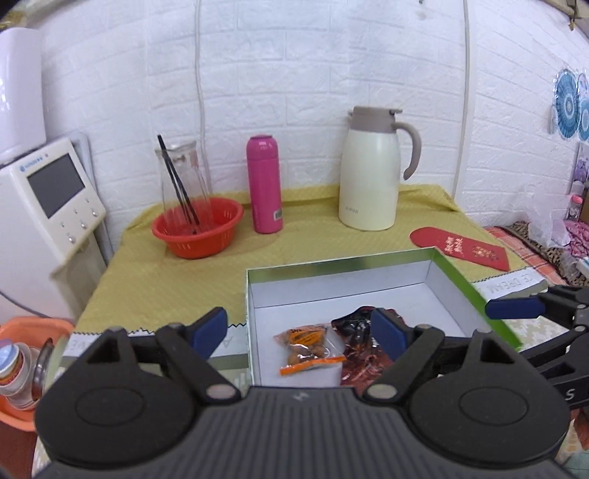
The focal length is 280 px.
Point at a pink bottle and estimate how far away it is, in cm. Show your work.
Pixel: (264, 184)
Opposite edges: (249, 185), (280, 183)
Apparent size = sqrt((280 - 249)**2 + (185 - 183)**2) = 31 px
Actual size ~ 6.2 cm
Depth = focal length * actual size / apparent size = 280 * 6.2 / 31 = 56.0 cm
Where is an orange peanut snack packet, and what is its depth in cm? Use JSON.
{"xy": [307, 346], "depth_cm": 27.1}
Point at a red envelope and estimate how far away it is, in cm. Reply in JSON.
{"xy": [460, 247], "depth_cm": 50.5}
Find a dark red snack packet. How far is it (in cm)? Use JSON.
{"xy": [359, 352], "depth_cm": 28.9}
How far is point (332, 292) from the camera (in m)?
0.38
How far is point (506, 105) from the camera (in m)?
0.59
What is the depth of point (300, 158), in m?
0.60
